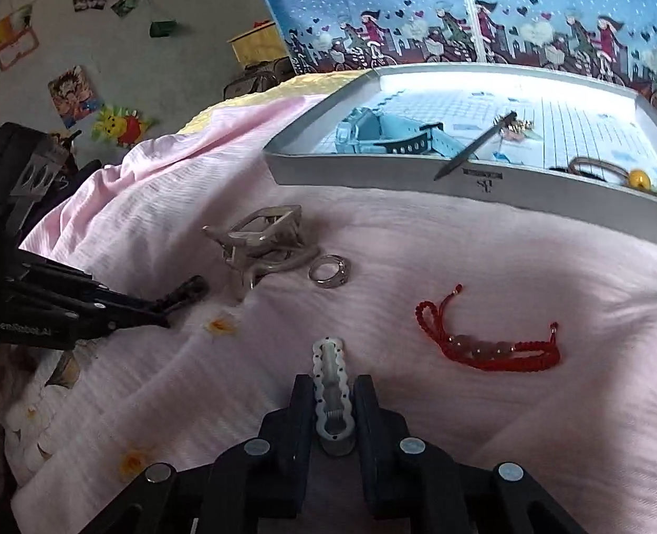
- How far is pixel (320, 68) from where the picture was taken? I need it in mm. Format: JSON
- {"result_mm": 1093}
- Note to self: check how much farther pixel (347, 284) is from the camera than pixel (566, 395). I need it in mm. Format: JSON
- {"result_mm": 81}
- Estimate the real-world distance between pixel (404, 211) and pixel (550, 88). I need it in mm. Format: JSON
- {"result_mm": 282}
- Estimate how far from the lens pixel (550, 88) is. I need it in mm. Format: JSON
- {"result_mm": 265}
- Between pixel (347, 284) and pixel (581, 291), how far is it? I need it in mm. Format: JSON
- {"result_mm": 116}
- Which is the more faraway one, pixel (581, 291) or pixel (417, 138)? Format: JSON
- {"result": "pixel (417, 138)"}
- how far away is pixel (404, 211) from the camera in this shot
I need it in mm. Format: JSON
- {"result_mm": 193}
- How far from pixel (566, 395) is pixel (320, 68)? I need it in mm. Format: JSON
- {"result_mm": 1308}
